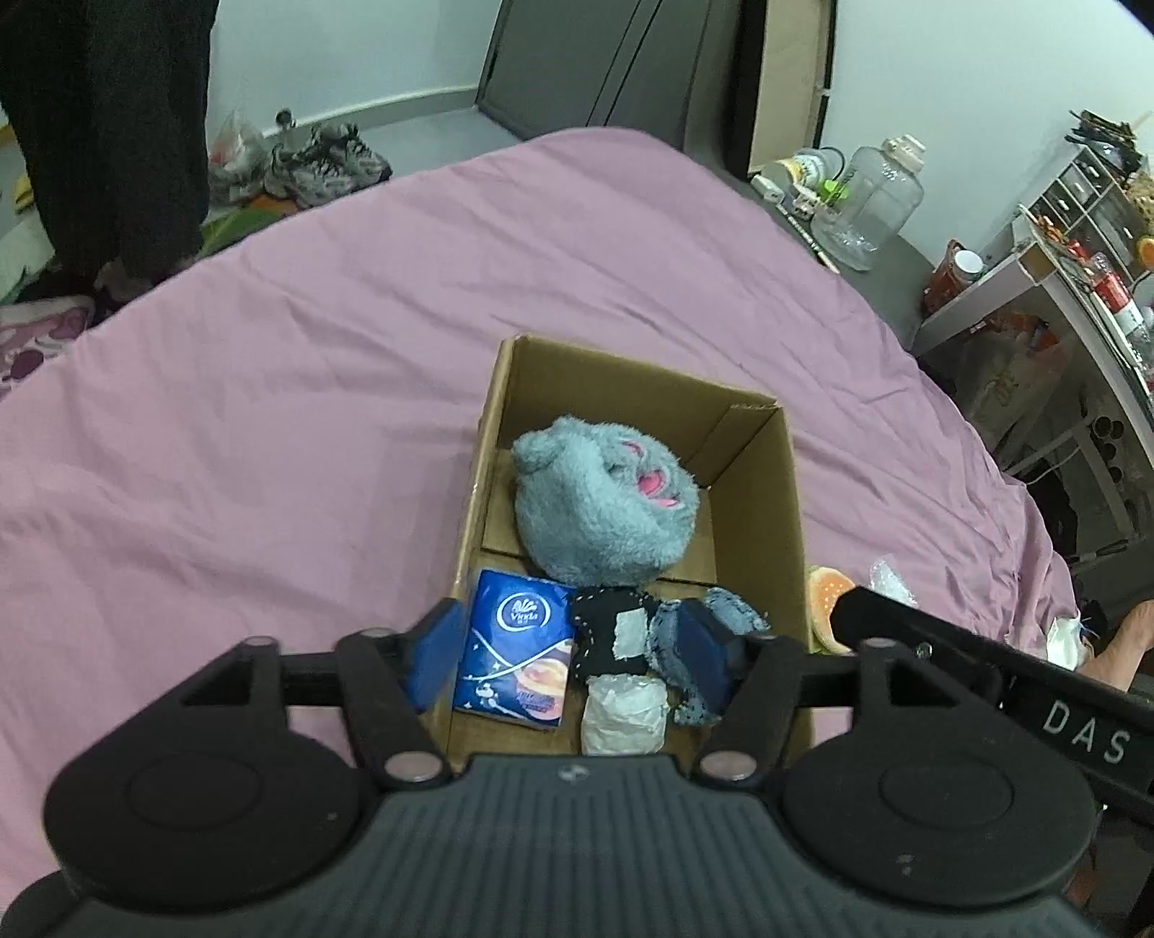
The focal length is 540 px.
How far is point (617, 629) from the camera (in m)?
0.26
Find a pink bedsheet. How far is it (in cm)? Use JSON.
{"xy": [242, 457], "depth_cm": 28.3}
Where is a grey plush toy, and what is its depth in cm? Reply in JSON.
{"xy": [606, 506], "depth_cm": 24.8}
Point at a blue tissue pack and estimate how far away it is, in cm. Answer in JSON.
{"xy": [518, 643], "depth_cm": 24.7}
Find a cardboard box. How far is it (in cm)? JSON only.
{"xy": [727, 434], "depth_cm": 30.1}
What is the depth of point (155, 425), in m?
0.27
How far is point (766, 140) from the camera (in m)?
0.69
